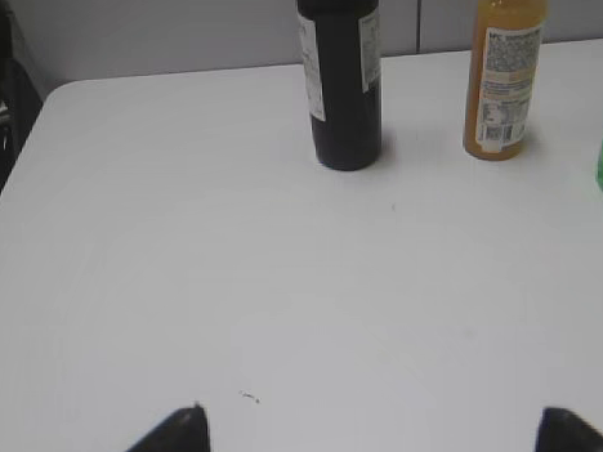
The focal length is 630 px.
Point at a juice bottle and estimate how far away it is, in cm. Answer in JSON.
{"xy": [507, 25], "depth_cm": 44.8}
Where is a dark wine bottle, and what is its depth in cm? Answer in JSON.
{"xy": [338, 25], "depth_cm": 44.8}
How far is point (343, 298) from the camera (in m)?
0.441
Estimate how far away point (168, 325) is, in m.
0.431
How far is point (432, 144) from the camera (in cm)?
56.1
